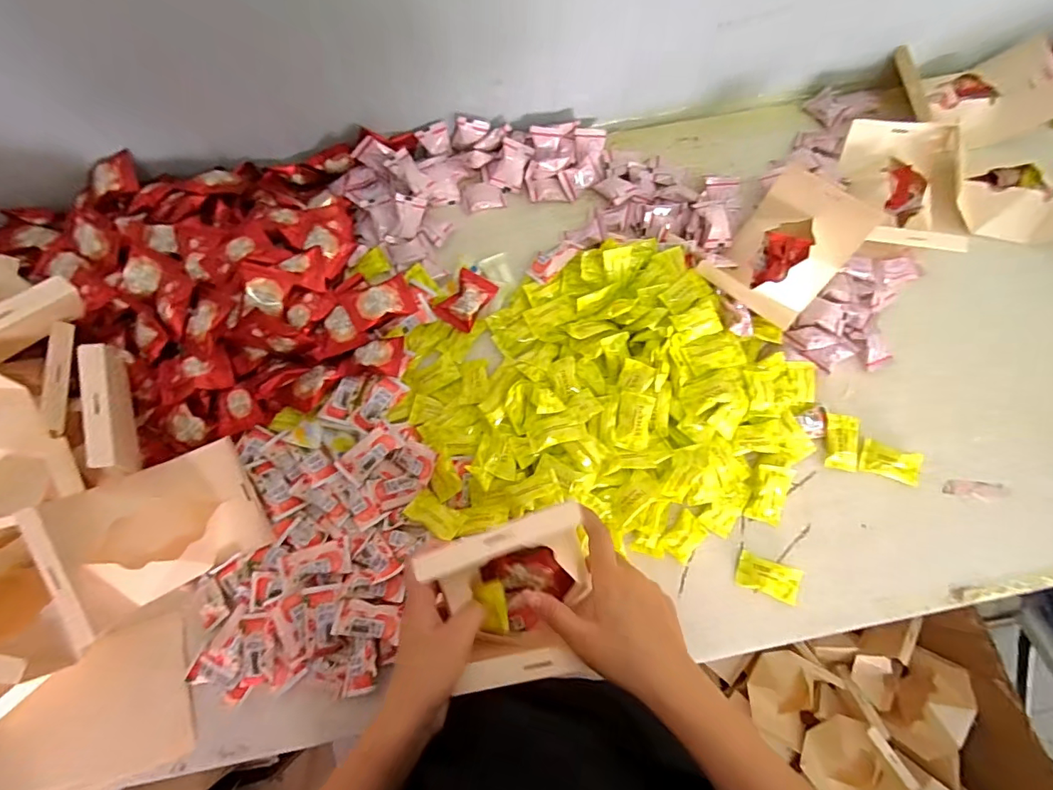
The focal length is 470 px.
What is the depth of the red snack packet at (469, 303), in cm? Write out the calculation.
Edge pixels: (482, 276), (448, 324)
Physical span ≈ 7.4 cm
Apparent span = √((482 − 448)² + (324 − 276)²) = 59 px
Depth = focal length × physical span / apparent span = 470 × 7.4 / 59 = 58.9 cm
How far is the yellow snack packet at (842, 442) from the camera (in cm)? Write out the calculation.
Edge pixels: (844, 414), (839, 470)
Physical span ≈ 6.6 cm
Apparent span = √((844 − 839)² + (470 − 414)²) = 56 px
Depth = focal length × physical span / apparent span = 470 × 6.6 / 56 = 55.4 cm
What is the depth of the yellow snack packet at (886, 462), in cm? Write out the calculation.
Edge pixels: (859, 453), (921, 471)
Physical span ≈ 7.5 cm
Apparent span = √((921 − 859)² + (471 − 453)²) = 65 px
Depth = focal length × physical span / apparent span = 470 × 7.5 / 65 = 54.2 cm
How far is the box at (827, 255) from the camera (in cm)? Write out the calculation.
Edge pixels: (840, 188), (738, 302)
Physical span ≈ 18.7 cm
Apparent span = √((840 − 738)² + (302 − 188)²) = 153 px
Depth = focal length × physical span / apparent span = 470 × 18.7 / 153 = 57.4 cm
